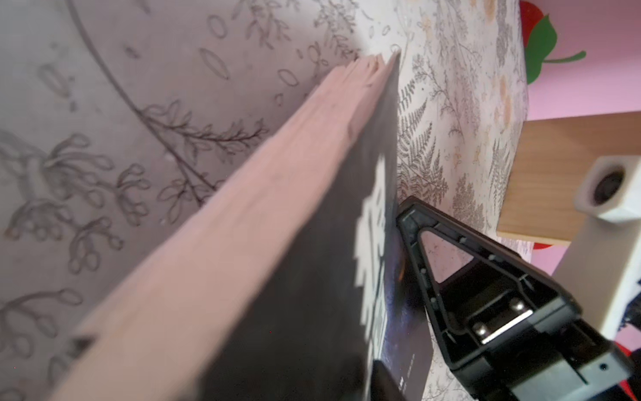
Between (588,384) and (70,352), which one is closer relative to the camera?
(70,352)

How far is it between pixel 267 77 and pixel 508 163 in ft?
1.392

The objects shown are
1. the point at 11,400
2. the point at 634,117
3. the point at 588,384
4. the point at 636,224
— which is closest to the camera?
the point at 11,400

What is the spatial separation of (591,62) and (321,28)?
1.749 feet

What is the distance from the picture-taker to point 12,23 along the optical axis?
0.210 ft

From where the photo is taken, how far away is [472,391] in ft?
0.494

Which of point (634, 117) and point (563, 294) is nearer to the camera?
point (563, 294)

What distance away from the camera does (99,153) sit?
76mm

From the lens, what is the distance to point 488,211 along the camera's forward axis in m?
0.365

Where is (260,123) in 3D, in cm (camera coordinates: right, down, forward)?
(-2.3, -2.7, 11.2)

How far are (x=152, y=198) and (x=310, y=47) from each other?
0.087 meters

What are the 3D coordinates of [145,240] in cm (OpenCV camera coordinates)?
(-5.2, 1.1, 8.6)

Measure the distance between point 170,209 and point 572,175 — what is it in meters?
0.484

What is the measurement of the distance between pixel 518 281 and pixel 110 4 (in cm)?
18.6

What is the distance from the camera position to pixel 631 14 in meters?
0.389

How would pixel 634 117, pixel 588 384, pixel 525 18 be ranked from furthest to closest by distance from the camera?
pixel 525 18 > pixel 634 117 > pixel 588 384

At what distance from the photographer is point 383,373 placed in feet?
0.272

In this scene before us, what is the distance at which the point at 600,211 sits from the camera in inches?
6.35

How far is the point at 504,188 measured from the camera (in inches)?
16.47

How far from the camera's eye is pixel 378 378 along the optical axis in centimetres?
8.1

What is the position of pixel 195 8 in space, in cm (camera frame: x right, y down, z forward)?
(-3.9, -5.6, 9.2)

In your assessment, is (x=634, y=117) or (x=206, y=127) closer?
(x=206, y=127)

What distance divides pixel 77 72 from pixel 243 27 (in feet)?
0.175
